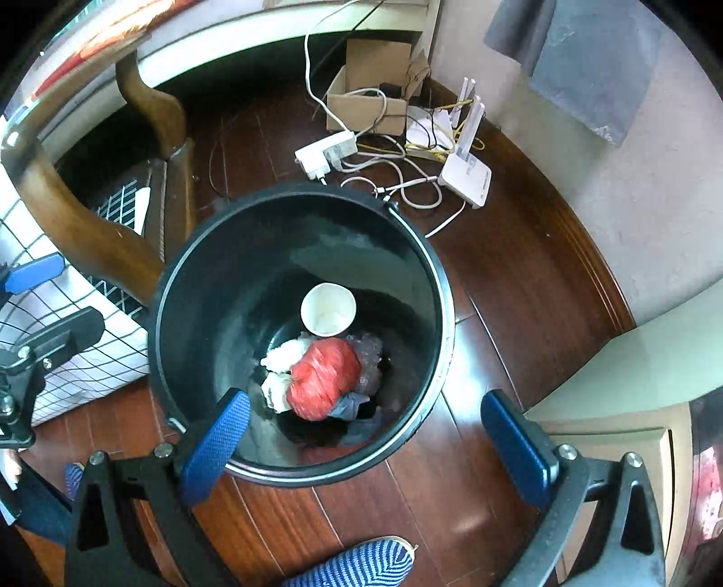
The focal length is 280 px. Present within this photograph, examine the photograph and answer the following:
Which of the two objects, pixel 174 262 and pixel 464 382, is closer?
pixel 174 262

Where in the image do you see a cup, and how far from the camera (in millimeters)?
(328, 309), 354 millimeters

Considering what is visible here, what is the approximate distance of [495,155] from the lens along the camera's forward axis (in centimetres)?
59.3

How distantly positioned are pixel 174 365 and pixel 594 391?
49.6 cm

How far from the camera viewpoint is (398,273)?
259 millimetres

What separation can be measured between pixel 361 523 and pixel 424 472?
0.418 feet

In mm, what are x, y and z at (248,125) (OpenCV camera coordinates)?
(-347, -553, 639)

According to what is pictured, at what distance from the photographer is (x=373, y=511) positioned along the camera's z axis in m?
0.340

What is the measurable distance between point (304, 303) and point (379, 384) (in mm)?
148

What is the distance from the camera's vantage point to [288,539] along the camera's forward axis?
0.313 metres

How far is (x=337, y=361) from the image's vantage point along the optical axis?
1.083 feet

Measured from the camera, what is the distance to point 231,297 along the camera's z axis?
28.8cm

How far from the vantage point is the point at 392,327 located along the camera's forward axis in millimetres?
338

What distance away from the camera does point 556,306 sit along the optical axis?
1.531ft

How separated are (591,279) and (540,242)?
15.5 cm

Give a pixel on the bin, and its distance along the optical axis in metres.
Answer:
[434,280], 0.200 metres

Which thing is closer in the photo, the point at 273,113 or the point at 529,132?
the point at 529,132

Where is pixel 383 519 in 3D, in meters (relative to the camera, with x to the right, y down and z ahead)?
(0.029, 0.320, 0.336)
